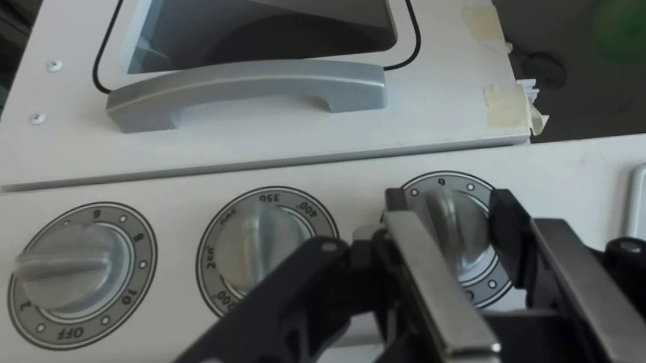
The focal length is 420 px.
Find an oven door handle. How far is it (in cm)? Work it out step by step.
Location: (145, 104)
Edge pixels: (106, 105), (384, 78)
Size in pixels = √((384 − 106)² + (105 − 78)²) = 279 px
Real size ≈ 12.2 cm
Distance = focal length × real size ÷ size in pixels = 420 × 12.2 ÷ 279 = 18.4 cm
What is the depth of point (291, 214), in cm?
17.9
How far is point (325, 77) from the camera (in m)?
0.182
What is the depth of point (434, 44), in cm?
21.8
